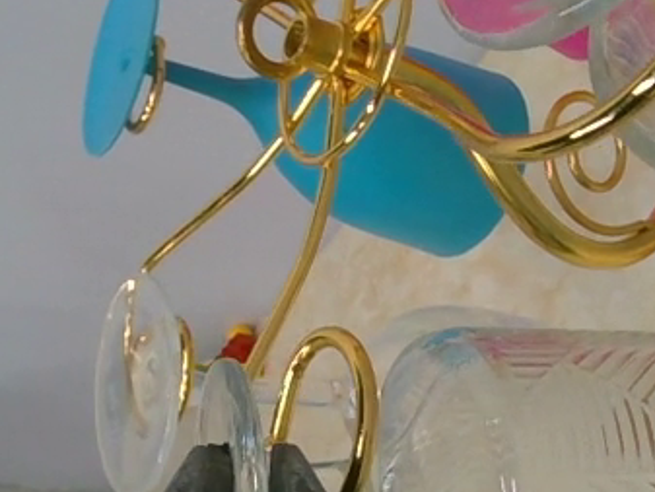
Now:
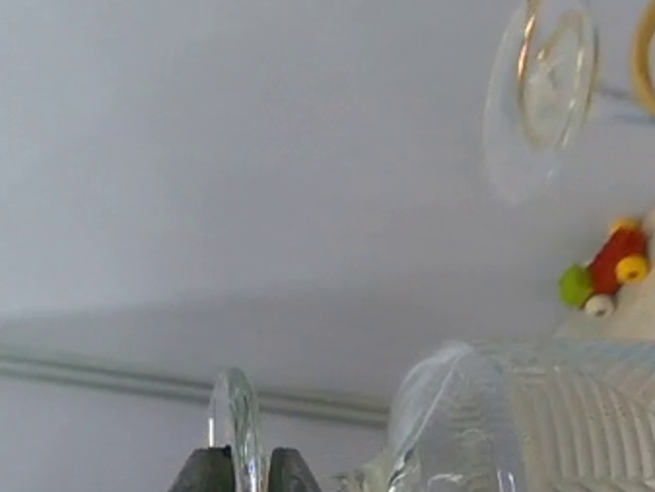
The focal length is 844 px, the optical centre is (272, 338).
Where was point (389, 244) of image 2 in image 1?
[17, 342]
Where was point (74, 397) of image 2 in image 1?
out of view
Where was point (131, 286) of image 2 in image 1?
out of view
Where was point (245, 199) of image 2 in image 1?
out of view
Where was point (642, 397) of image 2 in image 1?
moved
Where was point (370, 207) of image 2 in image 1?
out of view
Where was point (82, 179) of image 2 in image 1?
out of view
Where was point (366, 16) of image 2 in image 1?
out of view
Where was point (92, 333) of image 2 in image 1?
out of view
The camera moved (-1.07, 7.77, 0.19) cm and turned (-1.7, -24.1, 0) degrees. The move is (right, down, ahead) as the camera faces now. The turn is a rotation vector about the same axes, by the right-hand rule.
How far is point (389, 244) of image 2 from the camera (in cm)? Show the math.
Same point in image 1: (17, 342)
Lens distortion: small
Without the rotation = (17, 342) rotated by (1.7, 24.1, 0) degrees = (380, 317)
Disparity in y = 317 - 244 = 73 px
Pixels from centre = 317 - 338 = -21 px
Depth = (focal length * move down - pixels from centre * move ahead) / disparity = (844 * 7.77 - (-21) * 0.19) / 73 = (6557.88 - (-3.99)) / 73 = 6561.87 / 73 = 89.9 cm
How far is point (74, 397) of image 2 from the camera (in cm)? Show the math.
Same point in image 1: out of view, so can't triangulate
Depth: about 109.9 cm
